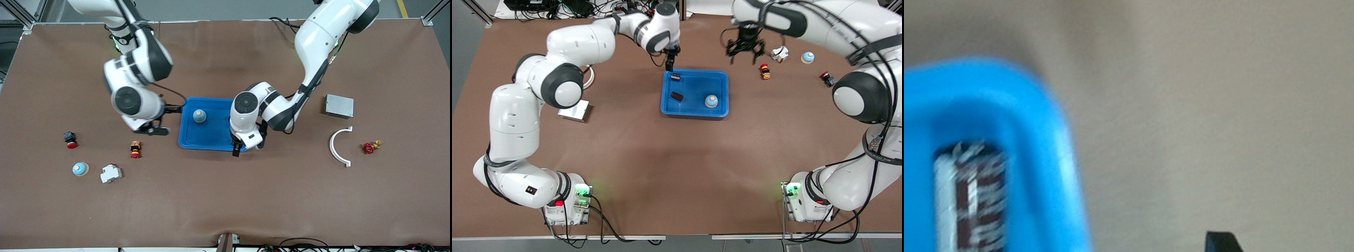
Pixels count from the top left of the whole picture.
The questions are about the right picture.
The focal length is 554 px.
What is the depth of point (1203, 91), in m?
0.243
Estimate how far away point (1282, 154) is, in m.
0.251
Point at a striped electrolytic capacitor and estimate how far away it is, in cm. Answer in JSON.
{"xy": [974, 205], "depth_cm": 20.8}
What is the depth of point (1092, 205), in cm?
24.8
